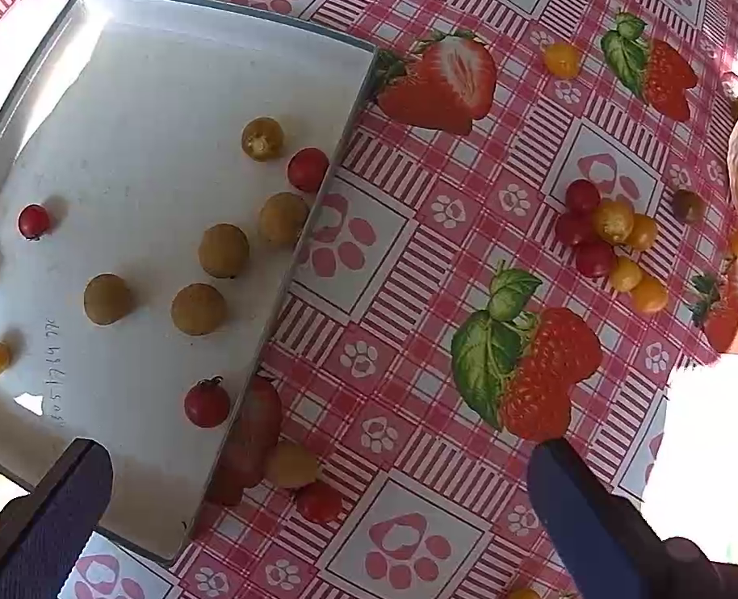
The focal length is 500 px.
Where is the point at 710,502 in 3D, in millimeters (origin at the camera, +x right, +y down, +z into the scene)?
(238, 136, 260)

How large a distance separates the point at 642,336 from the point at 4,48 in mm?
466

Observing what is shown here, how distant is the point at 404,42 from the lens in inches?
11.29

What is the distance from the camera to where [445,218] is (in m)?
0.272

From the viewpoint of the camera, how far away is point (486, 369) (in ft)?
0.858

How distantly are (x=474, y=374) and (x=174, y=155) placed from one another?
208mm

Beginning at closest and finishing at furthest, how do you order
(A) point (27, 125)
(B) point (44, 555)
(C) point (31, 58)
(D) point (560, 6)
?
(B) point (44, 555) < (C) point (31, 58) < (A) point (27, 125) < (D) point (560, 6)

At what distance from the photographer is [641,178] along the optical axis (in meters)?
0.286

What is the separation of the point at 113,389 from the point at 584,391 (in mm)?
264

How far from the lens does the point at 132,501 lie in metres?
0.233

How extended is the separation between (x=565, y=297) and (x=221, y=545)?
237 mm

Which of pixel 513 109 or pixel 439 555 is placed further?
pixel 513 109

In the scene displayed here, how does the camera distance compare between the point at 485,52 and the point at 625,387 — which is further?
the point at 485,52

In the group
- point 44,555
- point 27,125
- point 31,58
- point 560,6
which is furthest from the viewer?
point 560,6

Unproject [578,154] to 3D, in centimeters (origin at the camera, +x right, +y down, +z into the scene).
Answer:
(13.4, -9.0, 28.5)

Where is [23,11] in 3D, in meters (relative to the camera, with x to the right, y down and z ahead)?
(-0.239, -0.208, 0.245)

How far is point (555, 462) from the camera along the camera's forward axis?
0.313ft

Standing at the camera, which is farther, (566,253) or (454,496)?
(566,253)

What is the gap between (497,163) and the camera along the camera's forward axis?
0.914ft

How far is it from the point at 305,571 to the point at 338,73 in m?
0.280

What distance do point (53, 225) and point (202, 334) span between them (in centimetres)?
12.1

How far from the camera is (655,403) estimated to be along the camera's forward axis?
0.267 metres

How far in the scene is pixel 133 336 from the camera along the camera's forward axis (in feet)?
0.806
